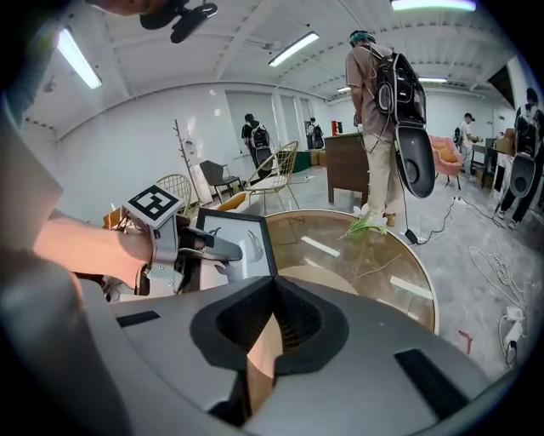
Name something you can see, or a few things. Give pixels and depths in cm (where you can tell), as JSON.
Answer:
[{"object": "backpack", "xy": [383, 111]}, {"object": "green sprig", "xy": [369, 226], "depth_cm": 29.1}]

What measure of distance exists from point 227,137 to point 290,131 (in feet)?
6.777

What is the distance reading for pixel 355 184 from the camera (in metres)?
1.098

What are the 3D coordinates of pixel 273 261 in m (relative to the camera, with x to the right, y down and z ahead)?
(-0.001, 0.096, 0.249)

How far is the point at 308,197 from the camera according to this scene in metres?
1.767

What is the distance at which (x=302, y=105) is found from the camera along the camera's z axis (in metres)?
3.662

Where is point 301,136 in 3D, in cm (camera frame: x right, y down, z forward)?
(93.0, -262.3, 390.2)

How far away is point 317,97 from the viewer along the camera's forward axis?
3.653m

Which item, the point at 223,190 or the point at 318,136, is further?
the point at 318,136

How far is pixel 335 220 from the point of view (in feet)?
1.404

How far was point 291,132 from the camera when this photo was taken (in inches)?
143.79

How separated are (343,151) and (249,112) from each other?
117.68 inches

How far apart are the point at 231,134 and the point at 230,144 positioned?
25.5 cm

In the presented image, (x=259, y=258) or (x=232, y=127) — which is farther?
(x=232, y=127)

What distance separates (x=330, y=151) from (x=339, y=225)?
1.071 metres

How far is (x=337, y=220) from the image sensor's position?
0.420 m

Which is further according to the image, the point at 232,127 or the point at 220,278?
the point at 232,127

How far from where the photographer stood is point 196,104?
1.996 m
